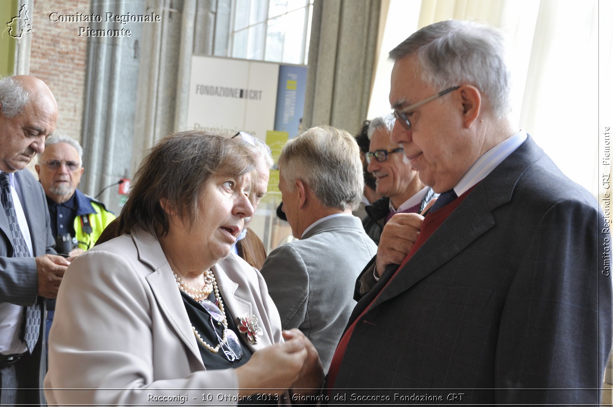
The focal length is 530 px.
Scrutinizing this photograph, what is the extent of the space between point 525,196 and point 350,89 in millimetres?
5023

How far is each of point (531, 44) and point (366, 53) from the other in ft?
8.37

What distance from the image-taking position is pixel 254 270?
212cm

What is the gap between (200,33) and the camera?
8023mm

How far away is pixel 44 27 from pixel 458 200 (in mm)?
7881

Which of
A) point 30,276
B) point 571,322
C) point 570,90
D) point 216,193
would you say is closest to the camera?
point 571,322

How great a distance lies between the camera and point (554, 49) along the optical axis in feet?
11.8

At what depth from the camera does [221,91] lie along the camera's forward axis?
19.4 feet

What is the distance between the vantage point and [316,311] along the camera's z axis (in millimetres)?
2193

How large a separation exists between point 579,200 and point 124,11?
27.0 ft

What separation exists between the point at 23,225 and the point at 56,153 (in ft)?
8.02

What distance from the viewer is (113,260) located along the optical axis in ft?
4.95

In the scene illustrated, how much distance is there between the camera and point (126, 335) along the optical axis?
56.2 inches

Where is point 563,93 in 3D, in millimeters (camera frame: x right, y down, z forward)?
(1698, -726, 3523)

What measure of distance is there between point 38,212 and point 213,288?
6.36 ft

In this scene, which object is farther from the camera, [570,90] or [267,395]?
[570,90]

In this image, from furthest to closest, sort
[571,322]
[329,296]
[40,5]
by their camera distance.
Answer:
[40,5] > [329,296] > [571,322]

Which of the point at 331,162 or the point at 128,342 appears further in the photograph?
the point at 331,162

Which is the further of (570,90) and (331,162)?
(570,90)

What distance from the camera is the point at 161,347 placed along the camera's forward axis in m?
1.50

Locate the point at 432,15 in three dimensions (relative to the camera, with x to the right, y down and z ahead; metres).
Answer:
(1.15, -1.71, 4.87)

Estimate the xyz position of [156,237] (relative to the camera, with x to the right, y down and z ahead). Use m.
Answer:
(-0.50, 0.11, 1.76)

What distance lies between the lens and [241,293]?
199 cm
